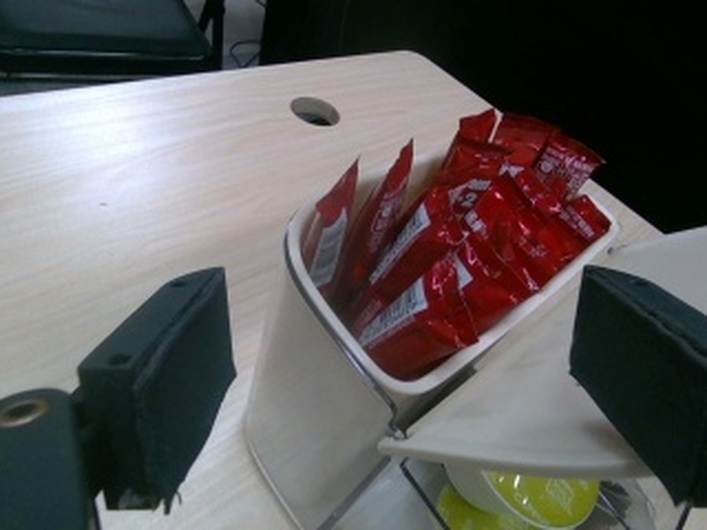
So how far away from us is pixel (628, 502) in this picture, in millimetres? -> 174 millimetres
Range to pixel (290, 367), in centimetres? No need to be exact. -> 16 centimetres
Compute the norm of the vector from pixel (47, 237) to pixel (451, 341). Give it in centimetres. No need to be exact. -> 26 centimetres
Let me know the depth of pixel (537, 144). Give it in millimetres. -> 214 millimetres
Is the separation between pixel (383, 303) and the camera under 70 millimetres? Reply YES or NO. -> NO
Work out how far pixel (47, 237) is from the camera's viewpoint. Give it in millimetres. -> 281 millimetres
